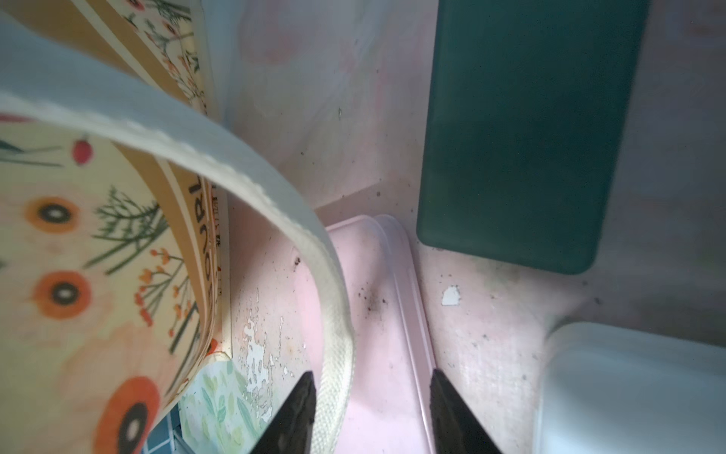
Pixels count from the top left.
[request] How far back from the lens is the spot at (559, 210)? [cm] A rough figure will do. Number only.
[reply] 9
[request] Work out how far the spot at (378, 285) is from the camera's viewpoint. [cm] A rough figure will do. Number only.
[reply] 13
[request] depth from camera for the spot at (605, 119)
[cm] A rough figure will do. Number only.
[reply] 8
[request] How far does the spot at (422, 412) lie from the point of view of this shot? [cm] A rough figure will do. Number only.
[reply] 13
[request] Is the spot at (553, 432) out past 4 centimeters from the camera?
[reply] yes
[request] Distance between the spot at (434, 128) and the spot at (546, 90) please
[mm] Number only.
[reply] 41
